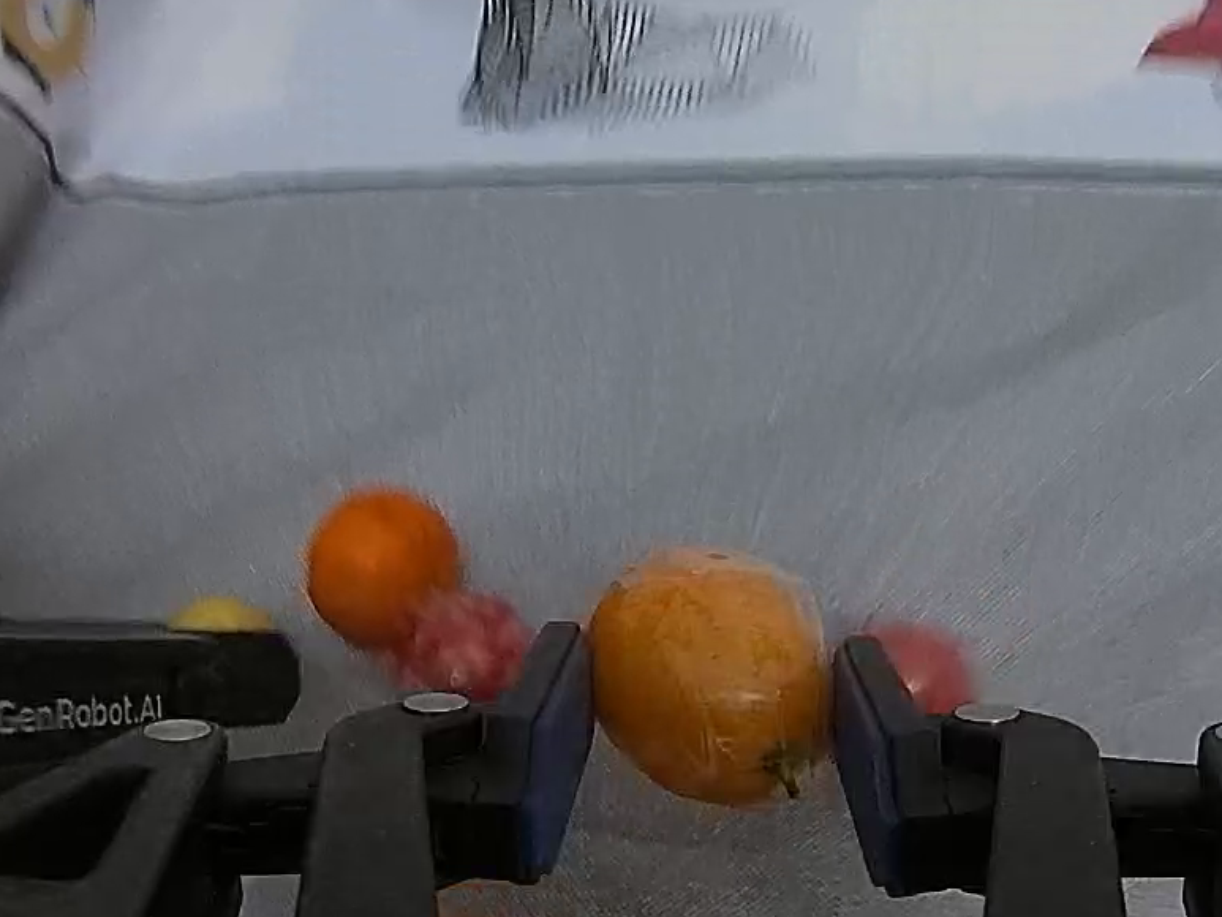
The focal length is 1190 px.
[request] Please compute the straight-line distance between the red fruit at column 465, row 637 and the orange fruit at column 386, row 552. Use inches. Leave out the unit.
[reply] 1.1
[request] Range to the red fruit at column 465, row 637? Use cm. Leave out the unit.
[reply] 24.0
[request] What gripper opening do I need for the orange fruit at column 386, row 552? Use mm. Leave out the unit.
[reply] 36
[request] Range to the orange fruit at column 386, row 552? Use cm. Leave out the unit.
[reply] 25.0
